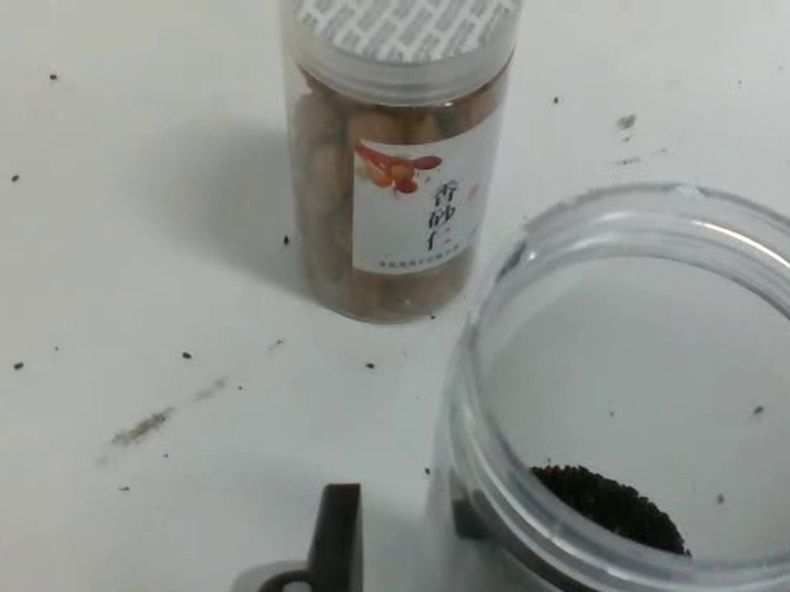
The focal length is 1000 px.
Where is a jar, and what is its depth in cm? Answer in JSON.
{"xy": [395, 83], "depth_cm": 25.1}
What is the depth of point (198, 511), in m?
0.31
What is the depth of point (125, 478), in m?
0.32
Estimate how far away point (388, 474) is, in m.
0.32
